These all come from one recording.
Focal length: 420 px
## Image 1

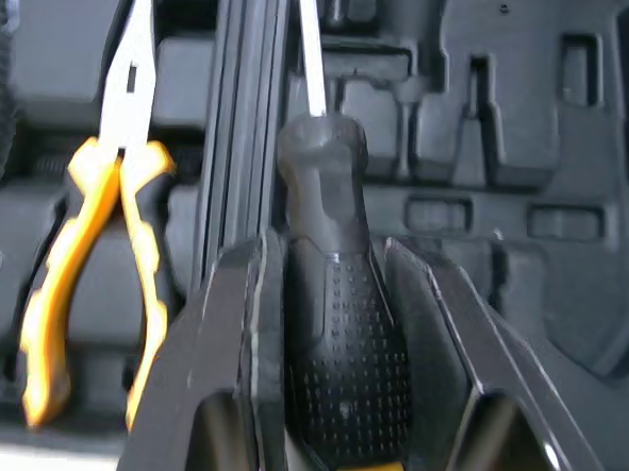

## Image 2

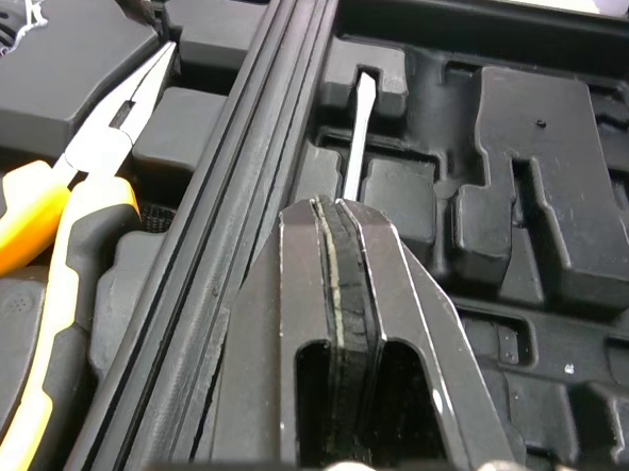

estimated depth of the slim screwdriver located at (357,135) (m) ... 0.135
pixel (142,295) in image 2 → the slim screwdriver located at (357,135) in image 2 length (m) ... 0.081
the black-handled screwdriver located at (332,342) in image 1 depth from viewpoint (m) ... 0.069
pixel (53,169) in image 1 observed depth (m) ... 0.156
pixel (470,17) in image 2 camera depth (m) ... 0.175
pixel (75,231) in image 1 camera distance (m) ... 0.140
